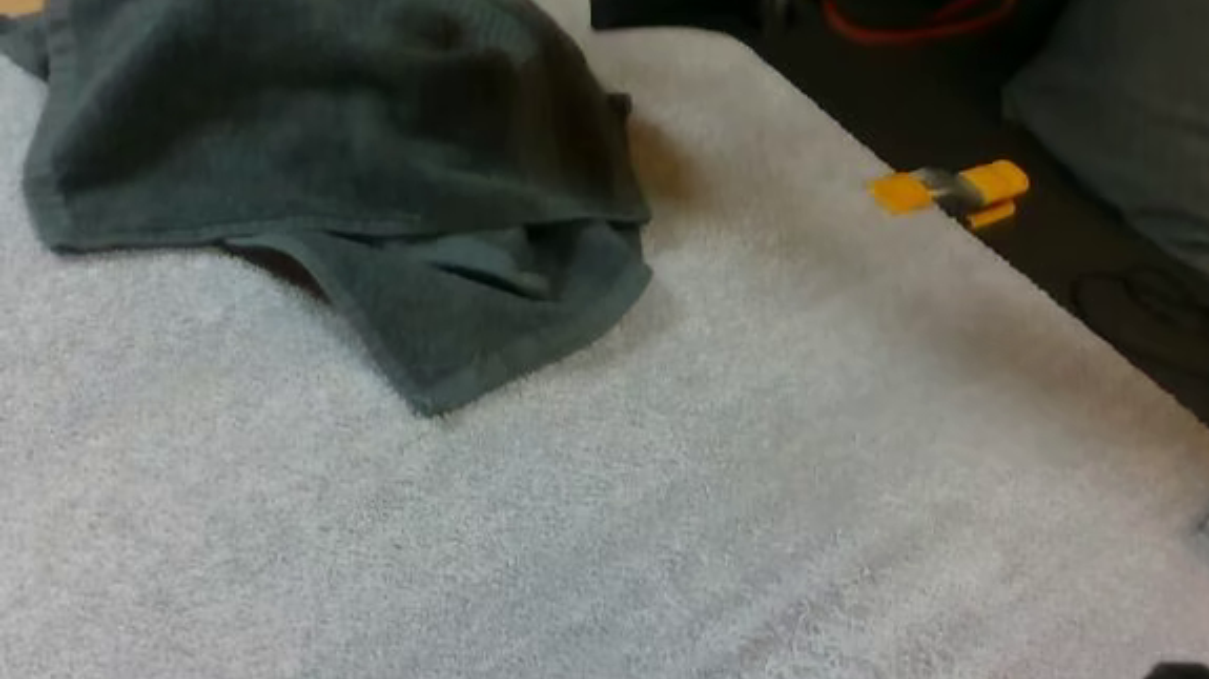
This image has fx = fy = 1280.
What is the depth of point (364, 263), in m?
0.531
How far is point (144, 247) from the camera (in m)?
0.529
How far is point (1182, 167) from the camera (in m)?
1.323
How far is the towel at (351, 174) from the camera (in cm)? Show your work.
Physical size ≈ 27.5 cm
Edges: (25, 191), (630, 160)
Size in pixels = √((630 − 25)² + (191 − 160)²) = 606 px
Depth = focal length × physical size ÷ size in pixels = 1280 × 27.5 ÷ 606 = 58.1 cm
